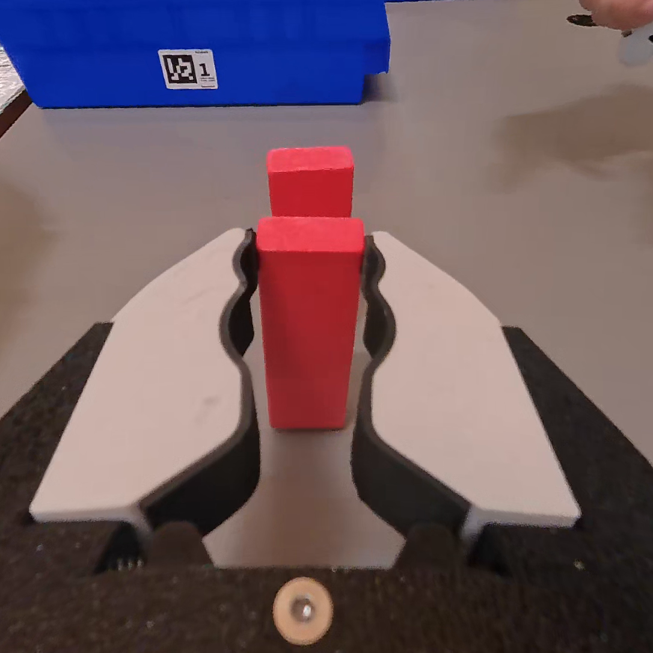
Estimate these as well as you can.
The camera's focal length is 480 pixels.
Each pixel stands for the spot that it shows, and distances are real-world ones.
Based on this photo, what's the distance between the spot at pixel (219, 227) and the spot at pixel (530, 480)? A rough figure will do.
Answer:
approximately 24cm
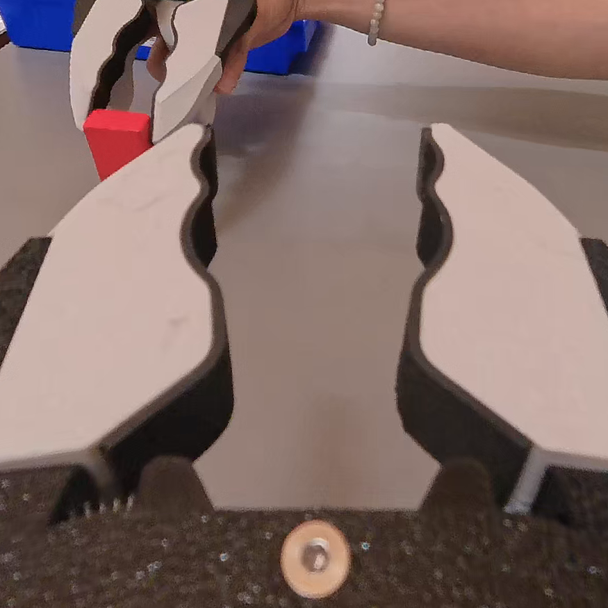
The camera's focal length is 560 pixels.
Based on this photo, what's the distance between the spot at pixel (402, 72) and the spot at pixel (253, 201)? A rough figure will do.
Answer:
approximately 22cm
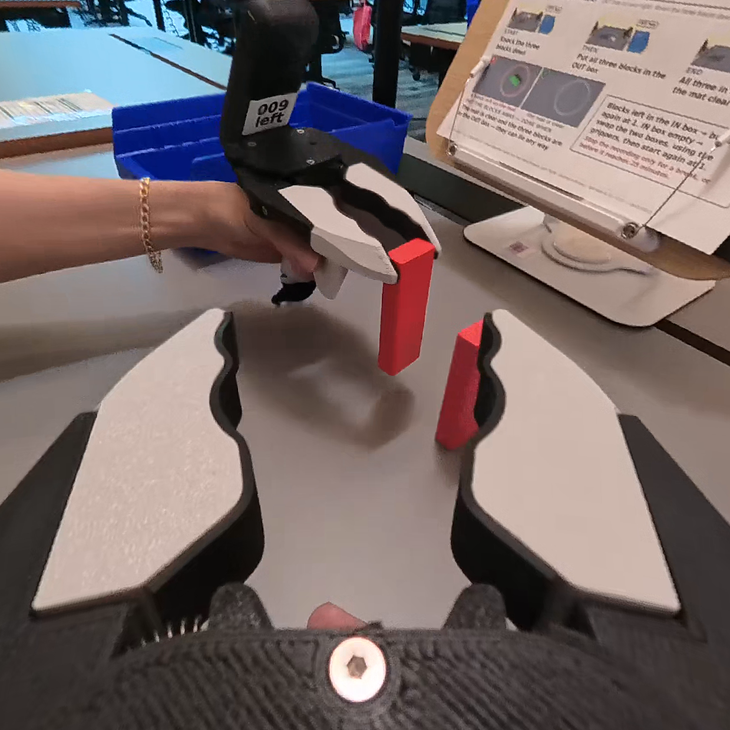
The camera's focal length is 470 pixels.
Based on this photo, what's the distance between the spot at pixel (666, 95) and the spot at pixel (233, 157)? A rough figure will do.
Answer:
approximately 31cm
